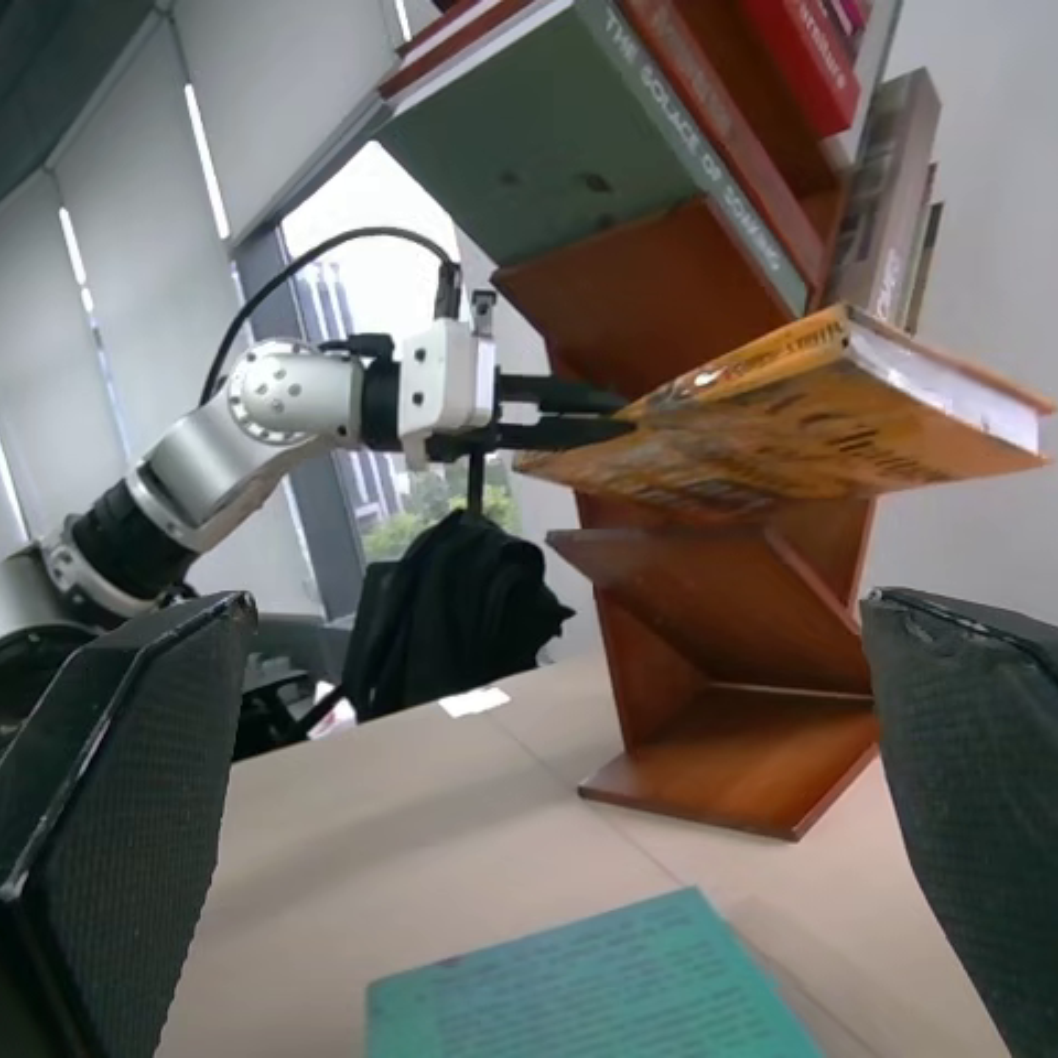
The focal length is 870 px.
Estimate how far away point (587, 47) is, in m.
0.37
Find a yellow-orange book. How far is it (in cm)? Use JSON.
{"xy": [832, 408], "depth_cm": 32.8}
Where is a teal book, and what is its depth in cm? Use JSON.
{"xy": [651, 979], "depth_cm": 35.8}
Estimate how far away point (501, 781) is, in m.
0.64
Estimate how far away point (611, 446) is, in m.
0.42
